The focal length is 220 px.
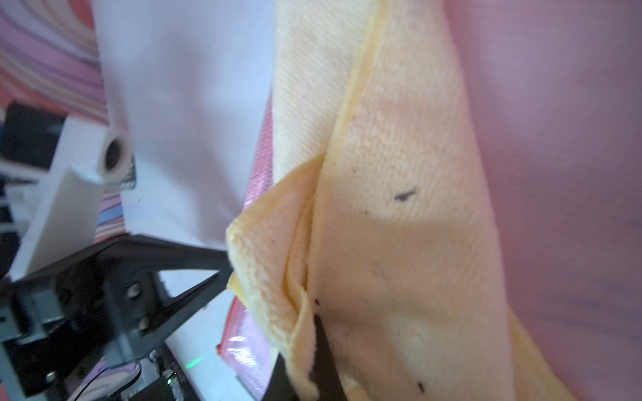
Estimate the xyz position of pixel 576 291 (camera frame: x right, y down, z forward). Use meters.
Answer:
(0.084, 0.027, 0.071)

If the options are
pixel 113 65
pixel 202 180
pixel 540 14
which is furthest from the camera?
pixel 113 65

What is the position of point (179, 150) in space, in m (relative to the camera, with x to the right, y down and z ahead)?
(-0.141, -0.049, 0.237)

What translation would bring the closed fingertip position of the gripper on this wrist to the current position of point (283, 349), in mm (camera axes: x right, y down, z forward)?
(-10, -7, -25)

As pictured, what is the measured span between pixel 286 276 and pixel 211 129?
152 mm

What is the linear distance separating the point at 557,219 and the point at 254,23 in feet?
0.56

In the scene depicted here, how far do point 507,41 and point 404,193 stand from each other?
2.07 inches

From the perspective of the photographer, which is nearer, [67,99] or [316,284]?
[316,284]

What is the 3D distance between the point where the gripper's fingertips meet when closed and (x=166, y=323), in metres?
0.12

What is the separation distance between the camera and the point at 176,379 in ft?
1.19

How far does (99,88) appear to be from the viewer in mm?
418

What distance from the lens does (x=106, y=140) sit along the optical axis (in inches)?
5.29

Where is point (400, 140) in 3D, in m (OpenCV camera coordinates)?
(0.027, -0.017, 0.069)

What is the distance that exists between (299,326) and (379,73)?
7.8 cm

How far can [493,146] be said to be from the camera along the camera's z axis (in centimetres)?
7.4

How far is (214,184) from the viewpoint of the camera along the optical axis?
0.20 meters

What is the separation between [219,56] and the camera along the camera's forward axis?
0.545ft

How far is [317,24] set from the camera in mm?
81

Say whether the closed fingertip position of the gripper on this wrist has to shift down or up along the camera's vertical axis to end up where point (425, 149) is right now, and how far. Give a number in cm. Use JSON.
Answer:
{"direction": "up", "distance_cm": 6.5}

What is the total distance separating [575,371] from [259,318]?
10.7 centimetres

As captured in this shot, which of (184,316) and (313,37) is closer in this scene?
(313,37)

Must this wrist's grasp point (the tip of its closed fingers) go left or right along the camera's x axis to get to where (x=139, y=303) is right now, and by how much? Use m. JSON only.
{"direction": "left", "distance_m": 0.119}

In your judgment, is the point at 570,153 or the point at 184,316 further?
the point at 184,316

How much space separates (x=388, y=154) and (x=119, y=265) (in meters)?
0.17

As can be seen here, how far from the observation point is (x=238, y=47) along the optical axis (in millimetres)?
151

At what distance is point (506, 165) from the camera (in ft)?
0.24

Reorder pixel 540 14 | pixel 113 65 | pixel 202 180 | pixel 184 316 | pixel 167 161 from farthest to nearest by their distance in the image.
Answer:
pixel 113 65
pixel 167 161
pixel 202 180
pixel 184 316
pixel 540 14
